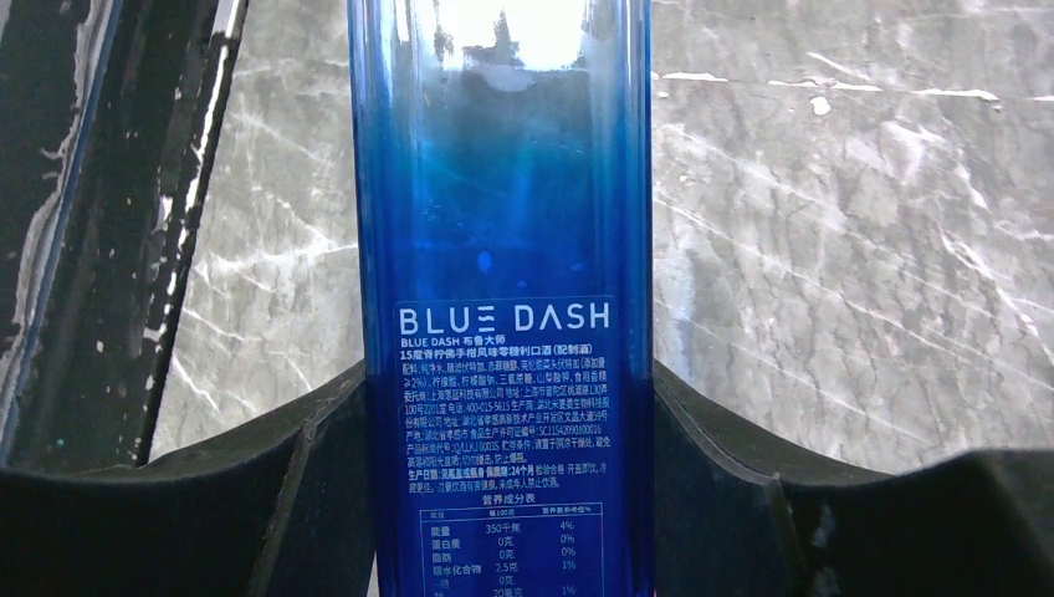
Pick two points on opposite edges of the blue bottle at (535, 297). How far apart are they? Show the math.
Real span: about 5.7 cm
Edges: (364, 299), (650, 297)
Span in pixels = sqrt((650 - 364)^2 + (299 - 297)^2) = 286 px
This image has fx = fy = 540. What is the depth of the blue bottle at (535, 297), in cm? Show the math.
Distance from the camera = focal length * real span / span in pixels = 540 * 5.7 / 286 = 10.8 cm
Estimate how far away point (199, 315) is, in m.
0.230
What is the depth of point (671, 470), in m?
0.094
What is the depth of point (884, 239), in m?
0.200
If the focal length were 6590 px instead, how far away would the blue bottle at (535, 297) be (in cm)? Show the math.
Distance from the camera = focal length * real span / span in pixels = 6590 * 5.7 / 286 = 131.3 cm
